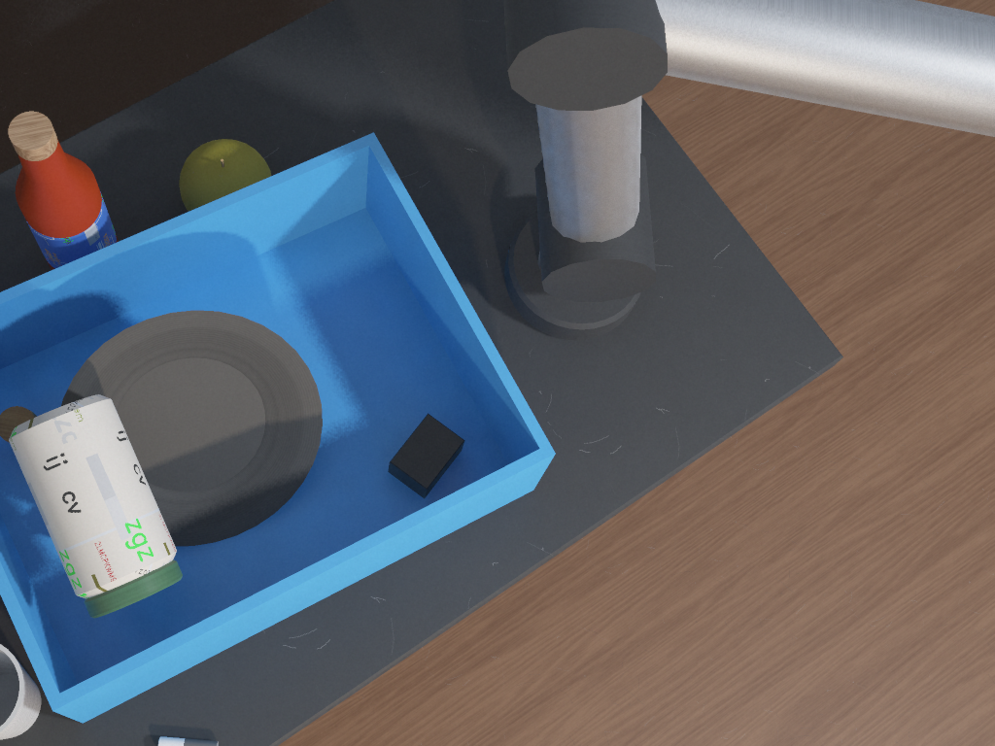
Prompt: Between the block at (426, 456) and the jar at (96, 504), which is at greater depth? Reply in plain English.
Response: As for the block at (426, 456) and the jar at (96, 504), the farther away is the block.

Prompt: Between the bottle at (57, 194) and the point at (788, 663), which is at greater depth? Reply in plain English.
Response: As for the bottle at (57, 194) and the point at (788, 663), the farther away is the point at (788, 663).

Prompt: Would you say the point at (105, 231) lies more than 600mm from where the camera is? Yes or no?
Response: Yes

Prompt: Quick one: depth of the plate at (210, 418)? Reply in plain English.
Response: Seen from the camera, the plate at (210, 418) lies at a depth of 1061mm.

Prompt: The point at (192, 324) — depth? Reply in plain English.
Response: In camera coordinates, the point at (192, 324) has a depth of 1016mm.

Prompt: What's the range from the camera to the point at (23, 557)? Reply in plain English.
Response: The point at (23, 557) is at a depth of 1076mm.

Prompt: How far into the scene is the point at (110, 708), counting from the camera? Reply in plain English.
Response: The range from the camera to the point at (110, 708) is 1048mm.

